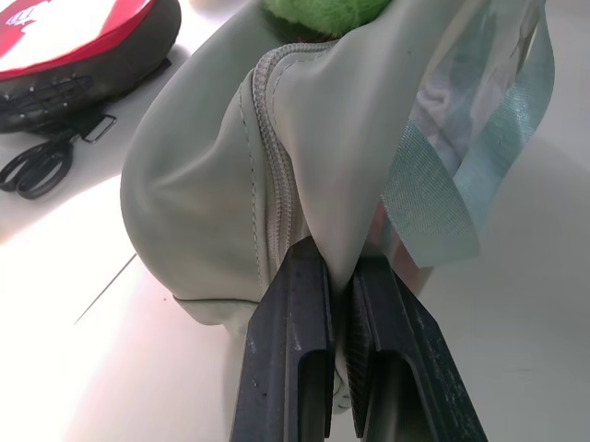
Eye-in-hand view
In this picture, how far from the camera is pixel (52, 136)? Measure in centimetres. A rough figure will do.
Around 33 cm.

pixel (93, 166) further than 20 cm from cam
Yep.

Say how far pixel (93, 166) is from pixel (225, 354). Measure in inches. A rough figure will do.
Around 9 in.

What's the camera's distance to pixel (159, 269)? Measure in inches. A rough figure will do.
Around 5 in.

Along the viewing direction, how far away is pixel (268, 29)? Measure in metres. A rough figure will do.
Around 0.13 m.

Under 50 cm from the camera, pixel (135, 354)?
Yep.

